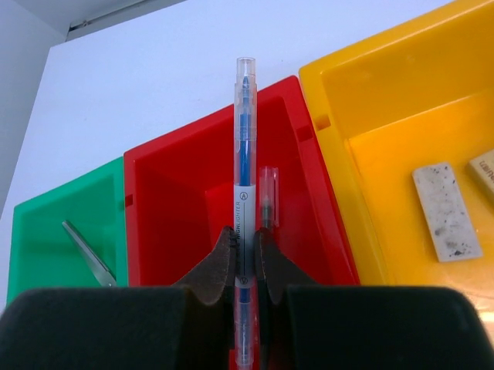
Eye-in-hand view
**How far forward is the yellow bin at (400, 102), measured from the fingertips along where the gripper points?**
0.073 m

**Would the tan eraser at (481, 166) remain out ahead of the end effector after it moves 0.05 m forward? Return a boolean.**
False

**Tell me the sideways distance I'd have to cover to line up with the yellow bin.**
0.091 m right

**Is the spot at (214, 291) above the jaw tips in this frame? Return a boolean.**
False

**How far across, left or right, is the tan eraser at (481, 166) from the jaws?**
0.127 m right

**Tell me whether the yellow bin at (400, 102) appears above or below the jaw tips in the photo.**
Above

